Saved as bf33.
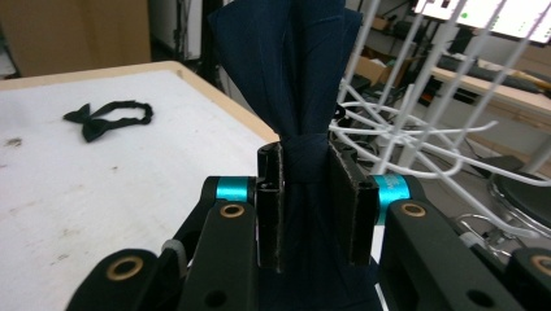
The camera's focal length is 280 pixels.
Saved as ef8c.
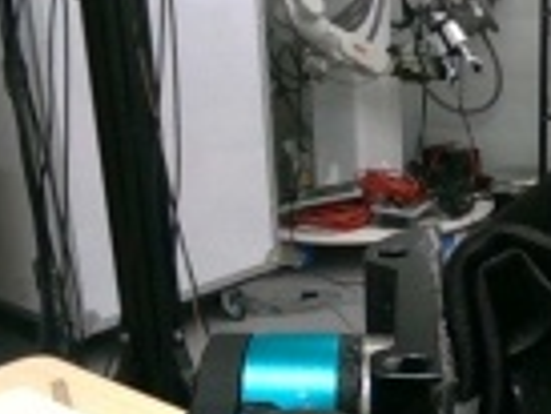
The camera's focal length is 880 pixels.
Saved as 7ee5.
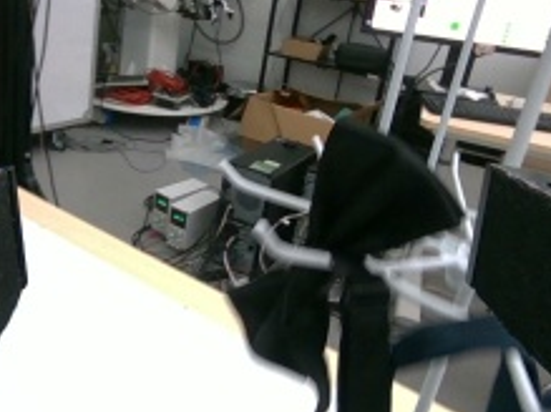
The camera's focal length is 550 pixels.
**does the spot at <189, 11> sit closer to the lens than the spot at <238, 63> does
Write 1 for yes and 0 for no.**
1

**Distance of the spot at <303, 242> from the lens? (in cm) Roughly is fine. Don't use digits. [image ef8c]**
Three hundred thirteen centimetres

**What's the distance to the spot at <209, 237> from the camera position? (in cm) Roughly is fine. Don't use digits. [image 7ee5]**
One hundred ninety-two centimetres

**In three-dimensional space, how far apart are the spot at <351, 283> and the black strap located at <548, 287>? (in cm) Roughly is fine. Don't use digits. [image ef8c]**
Two hundred eighty-five centimetres

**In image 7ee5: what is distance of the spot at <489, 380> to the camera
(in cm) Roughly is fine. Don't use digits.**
One hundred sixty centimetres

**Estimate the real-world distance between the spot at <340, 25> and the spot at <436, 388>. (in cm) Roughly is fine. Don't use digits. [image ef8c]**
Three hundred seven centimetres

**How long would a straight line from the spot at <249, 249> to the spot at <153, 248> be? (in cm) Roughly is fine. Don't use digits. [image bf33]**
Thirty-one centimetres

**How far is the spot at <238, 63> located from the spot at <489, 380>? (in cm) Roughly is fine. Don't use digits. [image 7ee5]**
Two hundred sixty centimetres

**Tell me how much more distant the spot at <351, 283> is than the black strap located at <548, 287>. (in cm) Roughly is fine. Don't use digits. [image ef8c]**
Two hundred eighty-three centimetres

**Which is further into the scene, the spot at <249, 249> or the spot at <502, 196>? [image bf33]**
The spot at <502, 196>

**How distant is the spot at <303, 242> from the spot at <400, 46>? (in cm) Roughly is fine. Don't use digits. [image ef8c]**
Eighty-one centimetres

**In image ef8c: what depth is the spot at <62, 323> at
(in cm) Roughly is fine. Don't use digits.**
One hundred fifty-six centimetres

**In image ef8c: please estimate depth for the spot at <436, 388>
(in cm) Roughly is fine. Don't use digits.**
Eight centimetres

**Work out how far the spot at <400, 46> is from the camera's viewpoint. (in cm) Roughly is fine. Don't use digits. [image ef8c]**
Three hundred twenty-three centimetres

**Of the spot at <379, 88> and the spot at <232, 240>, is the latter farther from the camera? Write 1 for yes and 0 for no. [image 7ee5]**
0

